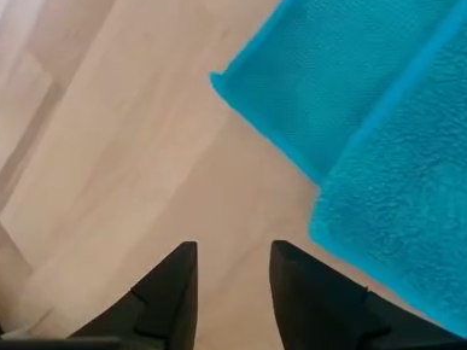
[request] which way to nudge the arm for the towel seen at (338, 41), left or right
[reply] right
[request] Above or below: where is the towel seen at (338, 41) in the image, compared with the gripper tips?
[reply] above
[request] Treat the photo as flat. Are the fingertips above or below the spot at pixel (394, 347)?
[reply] above
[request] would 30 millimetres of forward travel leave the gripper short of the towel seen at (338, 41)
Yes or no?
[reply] yes
